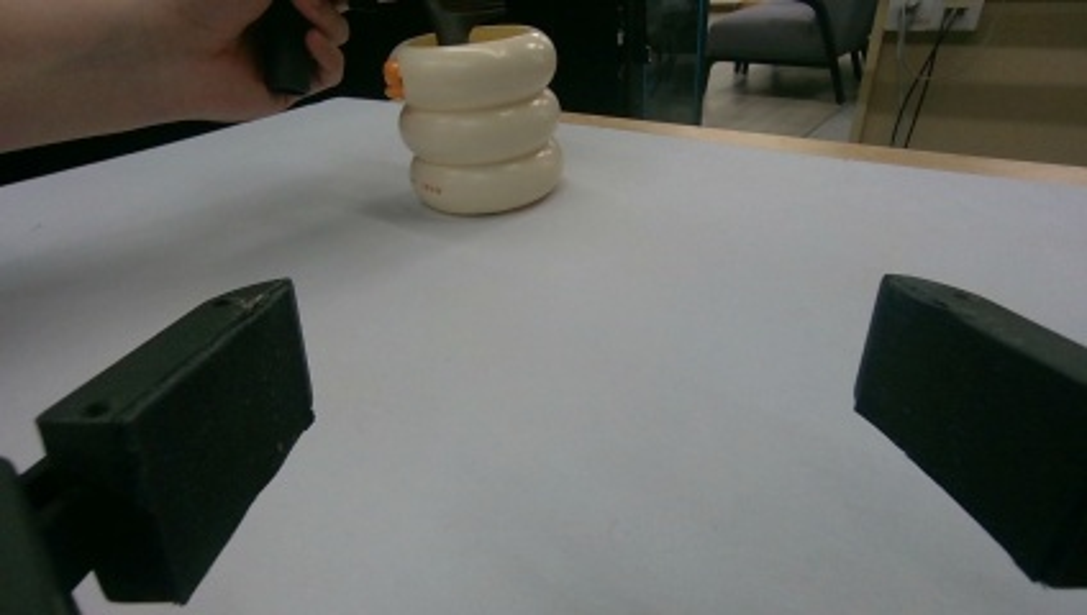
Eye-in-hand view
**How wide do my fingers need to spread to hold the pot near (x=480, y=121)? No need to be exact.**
Somewhere near 98 mm.

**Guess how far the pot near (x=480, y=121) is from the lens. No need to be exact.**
Roughly 318 mm from the viewpoint.

